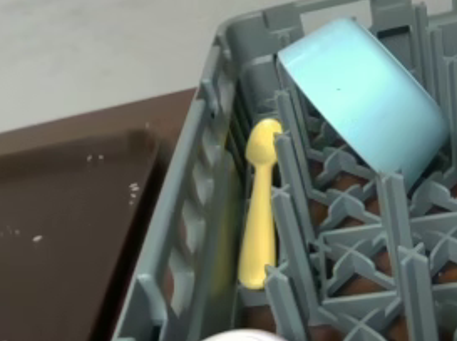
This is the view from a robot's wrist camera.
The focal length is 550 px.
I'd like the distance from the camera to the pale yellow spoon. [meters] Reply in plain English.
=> 0.330 meters, roughly.
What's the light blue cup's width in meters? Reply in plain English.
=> The light blue cup: about 0.052 meters.
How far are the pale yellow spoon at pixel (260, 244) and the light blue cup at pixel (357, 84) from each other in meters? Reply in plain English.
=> About 0.112 meters apart.
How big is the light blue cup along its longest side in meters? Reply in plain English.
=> 0.105 meters, roughly.
